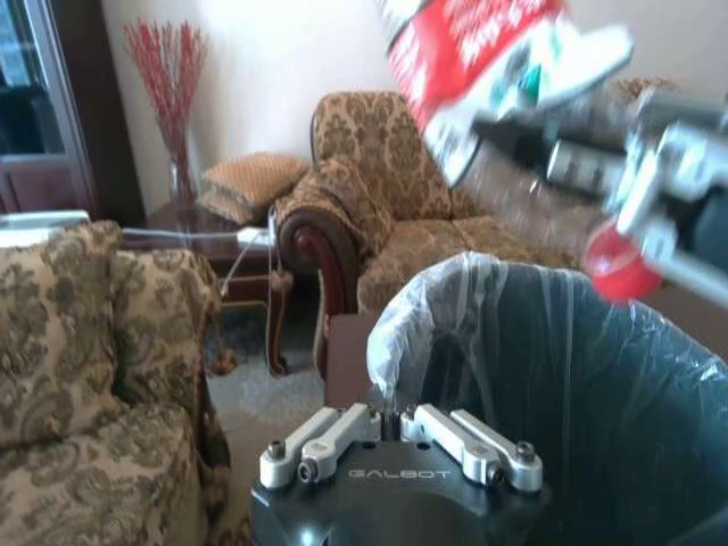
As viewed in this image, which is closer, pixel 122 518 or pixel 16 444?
pixel 122 518

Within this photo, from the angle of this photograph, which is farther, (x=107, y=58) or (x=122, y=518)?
(x=107, y=58)

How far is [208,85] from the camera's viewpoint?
212.9 cm

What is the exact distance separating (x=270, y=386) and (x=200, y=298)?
0.695m

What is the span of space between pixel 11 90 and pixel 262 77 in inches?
45.48

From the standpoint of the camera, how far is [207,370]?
48.56 inches

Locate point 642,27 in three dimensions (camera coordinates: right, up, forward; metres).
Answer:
(1.592, 1.082, 2.153)

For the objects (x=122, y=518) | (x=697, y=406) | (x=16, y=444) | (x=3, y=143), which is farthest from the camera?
(x=3, y=143)

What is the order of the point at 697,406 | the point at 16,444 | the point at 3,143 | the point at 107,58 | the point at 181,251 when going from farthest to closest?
1. the point at 107,58
2. the point at 3,143
3. the point at 181,251
4. the point at 16,444
5. the point at 697,406

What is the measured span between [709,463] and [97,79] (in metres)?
2.501

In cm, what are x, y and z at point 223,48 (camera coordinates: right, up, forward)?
(-82.7, 96.2, 208.2)

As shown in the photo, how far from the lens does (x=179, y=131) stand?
2.015 meters

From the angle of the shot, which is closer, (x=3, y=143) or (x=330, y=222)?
(x=330, y=222)

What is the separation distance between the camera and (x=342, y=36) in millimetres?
2095

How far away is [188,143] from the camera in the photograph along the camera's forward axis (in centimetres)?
220.4

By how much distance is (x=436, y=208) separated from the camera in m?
2.005

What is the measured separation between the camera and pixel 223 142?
2.215 meters

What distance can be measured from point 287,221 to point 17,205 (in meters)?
1.513

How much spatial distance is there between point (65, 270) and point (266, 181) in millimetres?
996

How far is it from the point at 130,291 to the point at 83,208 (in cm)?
125.9

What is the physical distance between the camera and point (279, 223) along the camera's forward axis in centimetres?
147.2

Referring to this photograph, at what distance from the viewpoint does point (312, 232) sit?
1.462m

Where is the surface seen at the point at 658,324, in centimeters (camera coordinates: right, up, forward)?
(18.8, -2.4, 23.9)
